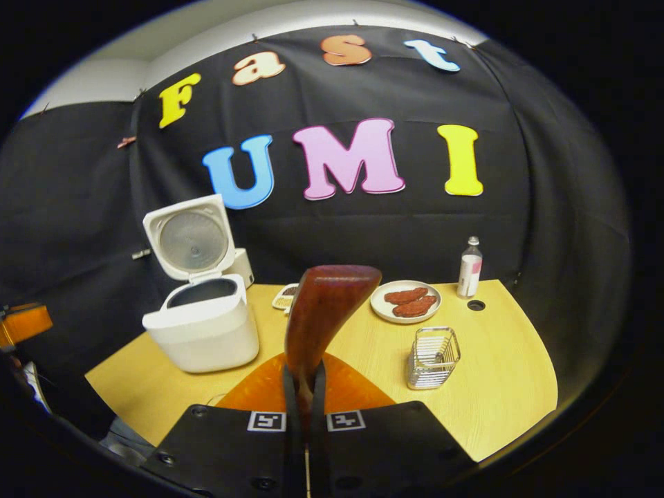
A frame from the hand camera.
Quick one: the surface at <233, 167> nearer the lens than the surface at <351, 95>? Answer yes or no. No
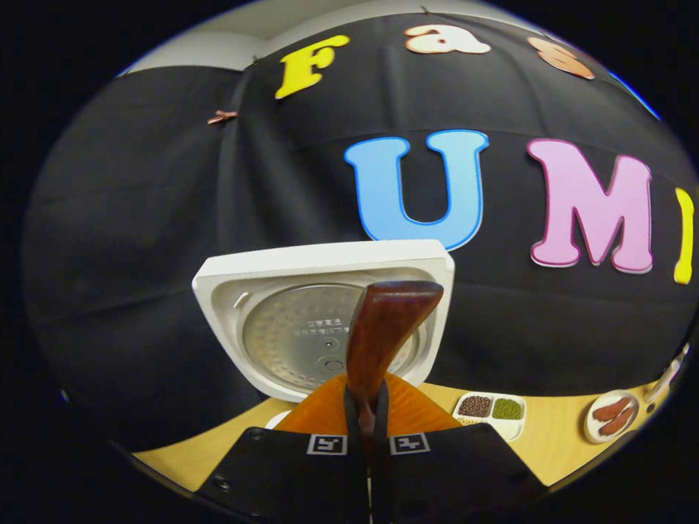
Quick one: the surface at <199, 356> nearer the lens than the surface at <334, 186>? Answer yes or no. No
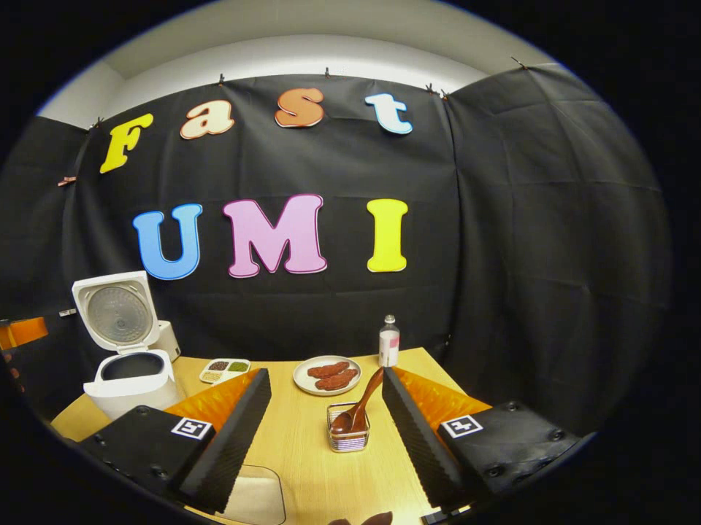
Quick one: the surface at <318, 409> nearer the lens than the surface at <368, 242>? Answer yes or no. Yes
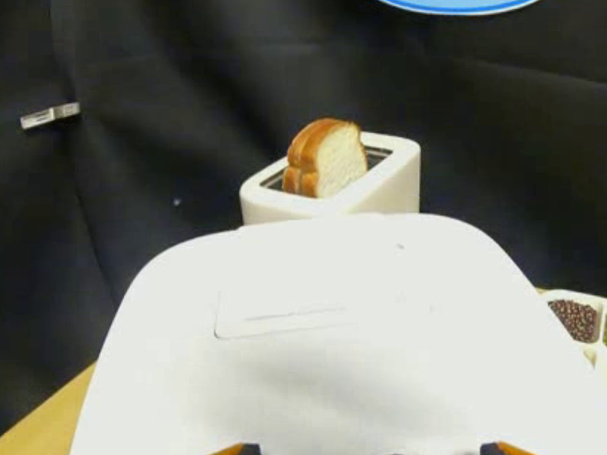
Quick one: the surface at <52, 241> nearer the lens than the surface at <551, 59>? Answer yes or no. No
